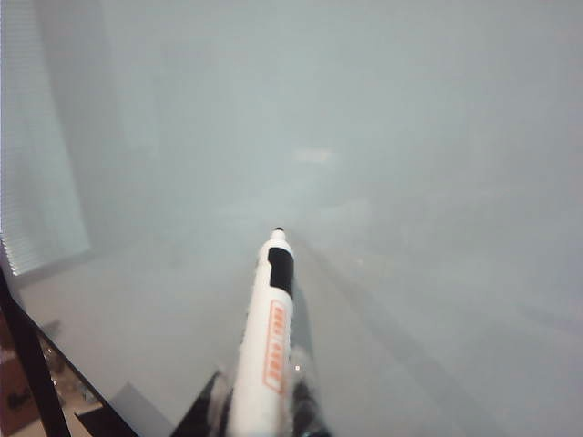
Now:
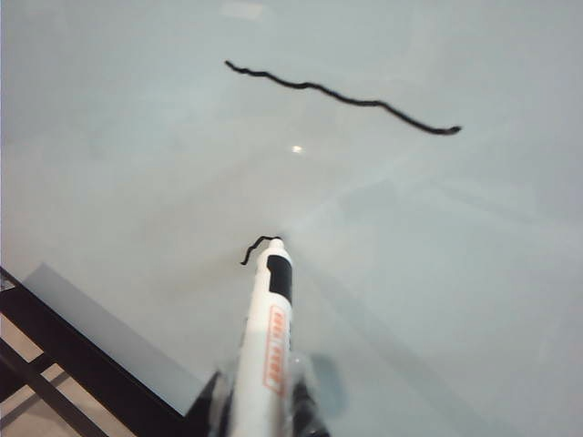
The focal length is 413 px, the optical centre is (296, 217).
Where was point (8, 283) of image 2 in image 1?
[97, 403]
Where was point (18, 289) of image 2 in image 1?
[105, 408]
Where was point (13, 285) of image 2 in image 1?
[101, 404]
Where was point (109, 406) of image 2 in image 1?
out of view
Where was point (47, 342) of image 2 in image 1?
out of view
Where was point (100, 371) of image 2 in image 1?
out of view
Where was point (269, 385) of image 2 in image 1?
moved
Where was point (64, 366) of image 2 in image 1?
out of view
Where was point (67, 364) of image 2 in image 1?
out of view
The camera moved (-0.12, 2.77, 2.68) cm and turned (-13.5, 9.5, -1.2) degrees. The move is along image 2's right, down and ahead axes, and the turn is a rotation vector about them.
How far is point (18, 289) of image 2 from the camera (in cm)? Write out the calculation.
In image 1: (105, 408)
Lens distortion: small
Corrected for the turn = (105, 408) rotated by (13.5, -9.5, 1.2) degrees = (30, 307)
Disparity in y = 307 - 289 = 18 px
Pixels from centre = 307 - 217 = 90 px
Depth = (focal length · move down - pixels from centre · move ahead) / disparity = (413 · 2.77 - 90 · 2.68) / 18 = (1144.01 - 241.2) / 18 = 902.81 / 18 = 50.2 cm
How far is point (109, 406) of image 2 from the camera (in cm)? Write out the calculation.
In image 1: out of view, so can't triangulate
Estimated depth ≈ 40.3 cm
